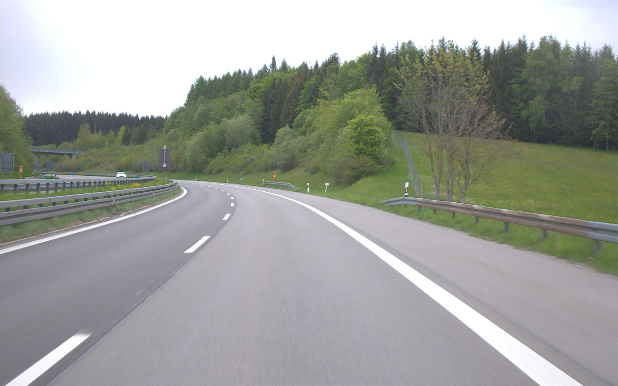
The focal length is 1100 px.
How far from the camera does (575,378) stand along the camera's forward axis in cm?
841

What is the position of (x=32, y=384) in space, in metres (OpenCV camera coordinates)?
(-2.02, 1.43, 8.09)

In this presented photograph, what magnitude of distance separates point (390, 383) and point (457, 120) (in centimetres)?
5413

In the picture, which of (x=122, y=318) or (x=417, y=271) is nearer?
(x=122, y=318)

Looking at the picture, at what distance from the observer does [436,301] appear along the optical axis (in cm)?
1354

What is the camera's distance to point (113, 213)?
40.2m

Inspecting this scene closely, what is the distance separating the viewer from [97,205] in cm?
3787

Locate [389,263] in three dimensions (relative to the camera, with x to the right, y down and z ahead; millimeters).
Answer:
(1459, 1305, 19530)

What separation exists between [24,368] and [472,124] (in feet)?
178

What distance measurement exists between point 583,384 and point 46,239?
66.8 feet

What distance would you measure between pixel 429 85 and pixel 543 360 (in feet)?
175

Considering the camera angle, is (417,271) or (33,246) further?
(33,246)

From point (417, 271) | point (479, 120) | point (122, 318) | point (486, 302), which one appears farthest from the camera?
point (479, 120)

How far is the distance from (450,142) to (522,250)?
39354mm

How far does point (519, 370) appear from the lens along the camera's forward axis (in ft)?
28.7

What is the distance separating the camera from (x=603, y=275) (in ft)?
57.3

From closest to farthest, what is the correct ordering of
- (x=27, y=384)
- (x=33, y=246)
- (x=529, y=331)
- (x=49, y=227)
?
(x=27, y=384) < (x=529, y=331) < (x=33, y=246) < (x=49, y=227)

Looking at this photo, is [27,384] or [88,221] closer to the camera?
[27,384]

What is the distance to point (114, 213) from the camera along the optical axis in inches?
1587

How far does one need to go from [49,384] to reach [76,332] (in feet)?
9.91

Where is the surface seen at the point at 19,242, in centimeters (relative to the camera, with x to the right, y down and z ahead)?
(-655, 121, 2511)

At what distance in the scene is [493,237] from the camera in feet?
90.5

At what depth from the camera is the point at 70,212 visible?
33.1 metres
